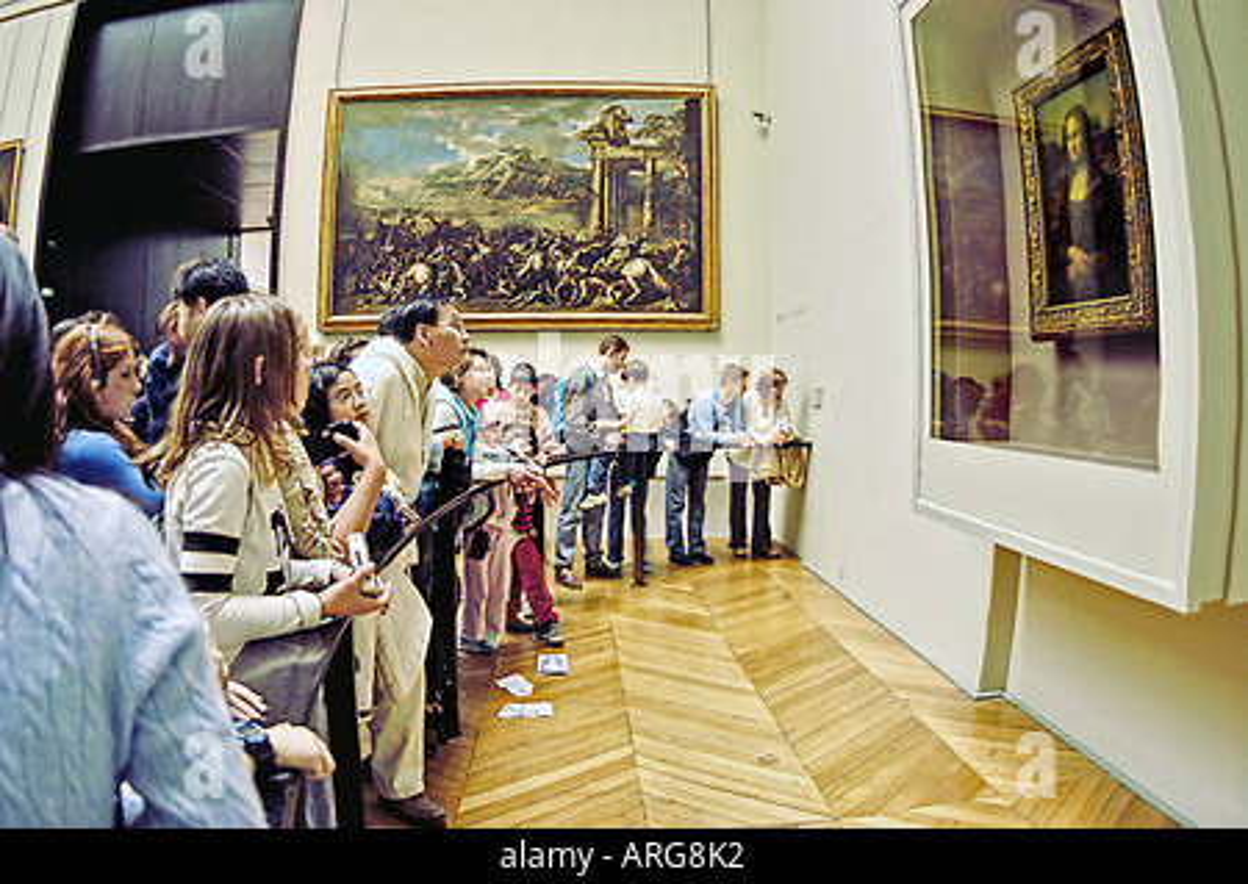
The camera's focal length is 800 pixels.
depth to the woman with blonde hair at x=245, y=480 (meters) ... 1.9
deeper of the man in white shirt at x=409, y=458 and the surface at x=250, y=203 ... man in white shirt at x=409, y=458
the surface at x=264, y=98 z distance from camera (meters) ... 2.4
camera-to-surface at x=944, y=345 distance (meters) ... 3.1
